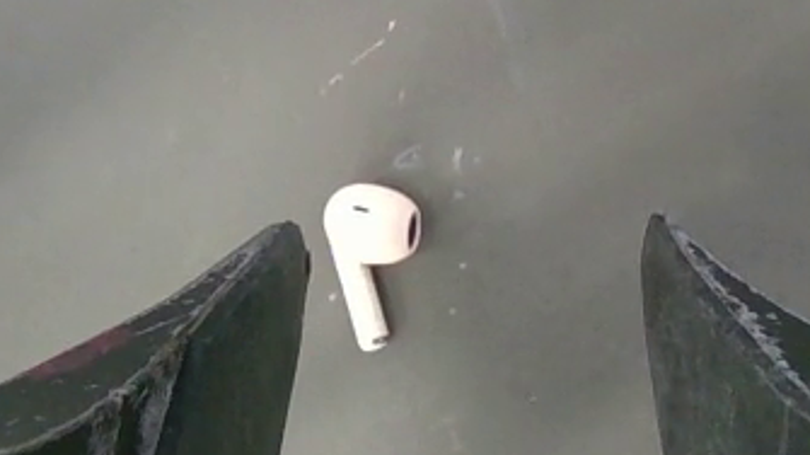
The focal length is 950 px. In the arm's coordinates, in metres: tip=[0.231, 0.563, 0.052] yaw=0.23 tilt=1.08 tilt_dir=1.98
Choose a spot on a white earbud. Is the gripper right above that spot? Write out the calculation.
White earbud: at (371, 219)
Spot straight below the gripper: (524, 251)
Error right in the image ≈ -0.027 m
Error up in the image ≈ 0.006 m
Image right, in the arm's axes = (cos(yaw), sin(yaw)) = (cos(0.23), sin(0.23)) = (0.974, 0.228)
Image up, in the arm's axes = (-sin(yaw), cos(yaw)) = (-0.228, 0.974)
Move = error right × image right + error up × image up = -0.027 × (0.974, 0.228) + 0.006 × (-0.228, 0.974) = (-0.028, 0.000) m
Target = tip + move = (0.231, 0.563) + (-0.028, 0.000) = (0.203, 0.563) m
Distance to move = √((-0.028)² + 0.000²) = 0.028 m
Lined up (within 0.02 m)? 0.028 ≥ 0.02, so no
